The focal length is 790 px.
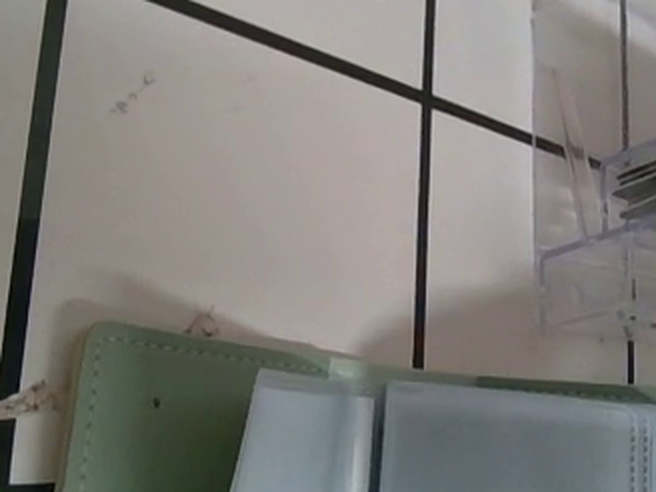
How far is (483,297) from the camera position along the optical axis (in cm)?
21.8

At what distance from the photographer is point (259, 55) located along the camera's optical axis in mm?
181

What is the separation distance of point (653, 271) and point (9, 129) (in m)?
0.22

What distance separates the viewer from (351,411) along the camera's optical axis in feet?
0.56

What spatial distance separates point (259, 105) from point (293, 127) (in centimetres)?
1.0

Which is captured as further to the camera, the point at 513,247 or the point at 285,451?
the point at 513,247

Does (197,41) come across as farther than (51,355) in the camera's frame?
Yes

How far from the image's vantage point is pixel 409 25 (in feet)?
0.70

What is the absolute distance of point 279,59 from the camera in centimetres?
18.4

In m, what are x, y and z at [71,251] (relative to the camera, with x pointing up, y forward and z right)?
(-0.001, 0.149, -0.048)

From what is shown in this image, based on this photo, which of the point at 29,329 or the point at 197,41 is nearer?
the point at 29,329

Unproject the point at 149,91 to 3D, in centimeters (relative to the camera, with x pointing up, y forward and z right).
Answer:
(3.1, 16.2, -3.6)

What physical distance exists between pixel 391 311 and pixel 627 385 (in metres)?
0.10

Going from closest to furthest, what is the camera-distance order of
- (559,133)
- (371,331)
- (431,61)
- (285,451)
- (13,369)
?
(13,369) → (285,451) → (371,331) → (431,61) → (559,133)

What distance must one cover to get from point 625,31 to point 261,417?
0.21 m

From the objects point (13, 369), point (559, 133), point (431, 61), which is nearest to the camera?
point (13, 369)

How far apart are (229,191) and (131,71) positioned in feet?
0.10

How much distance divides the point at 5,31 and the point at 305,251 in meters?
0.08

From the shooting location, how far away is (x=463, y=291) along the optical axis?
0.701 feet

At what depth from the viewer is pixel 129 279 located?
0.509 feet

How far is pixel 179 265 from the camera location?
16.2 cm

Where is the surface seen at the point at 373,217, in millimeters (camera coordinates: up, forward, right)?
(7, 196, 11)

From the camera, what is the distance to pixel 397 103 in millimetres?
206
